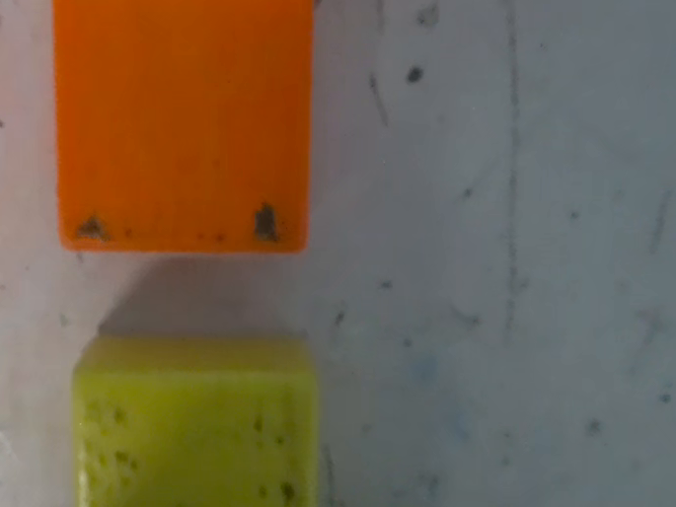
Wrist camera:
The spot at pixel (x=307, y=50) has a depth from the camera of 73 mm.
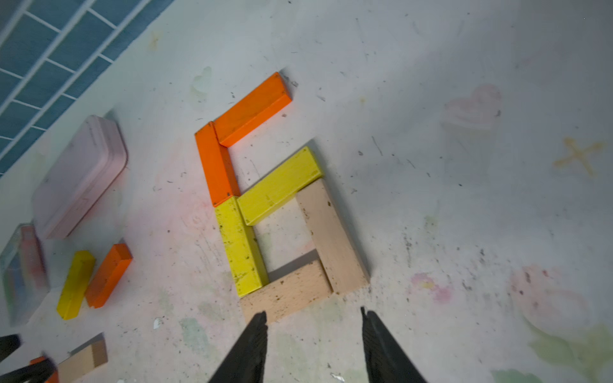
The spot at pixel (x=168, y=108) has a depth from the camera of 301 mm.
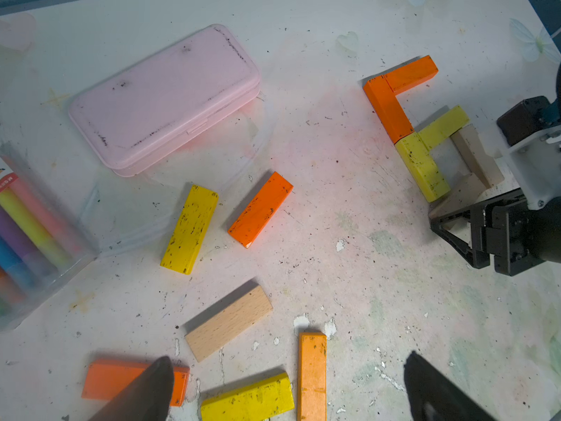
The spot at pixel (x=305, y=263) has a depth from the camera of 277 mm.
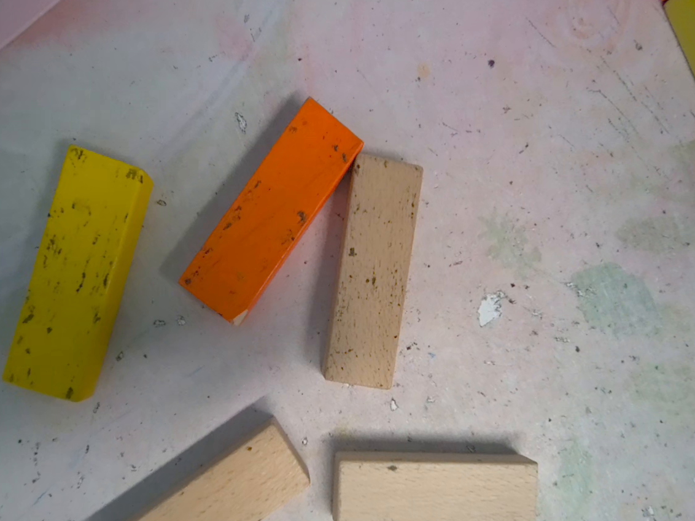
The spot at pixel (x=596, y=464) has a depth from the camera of 192 mm.
